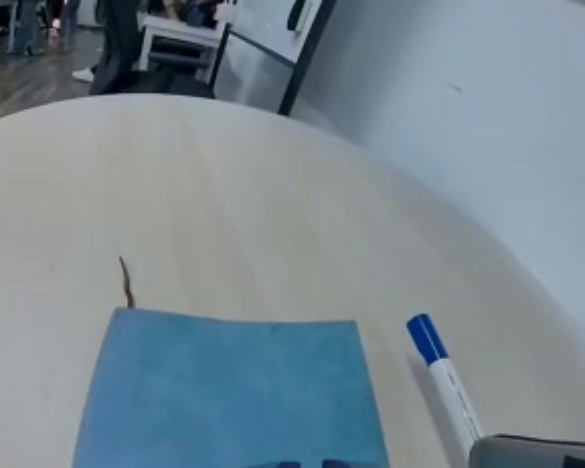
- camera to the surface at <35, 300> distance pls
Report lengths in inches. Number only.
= 6.1
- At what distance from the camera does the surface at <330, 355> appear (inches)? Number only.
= 7.6
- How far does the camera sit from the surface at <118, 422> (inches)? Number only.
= 4.6
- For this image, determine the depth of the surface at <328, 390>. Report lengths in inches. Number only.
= 6.6
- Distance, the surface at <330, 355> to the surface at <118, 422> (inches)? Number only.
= 5.3
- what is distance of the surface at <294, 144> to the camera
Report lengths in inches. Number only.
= 22.5
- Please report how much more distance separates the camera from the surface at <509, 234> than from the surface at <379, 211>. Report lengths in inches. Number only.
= 8.0
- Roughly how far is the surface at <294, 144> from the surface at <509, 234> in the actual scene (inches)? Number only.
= 21.6
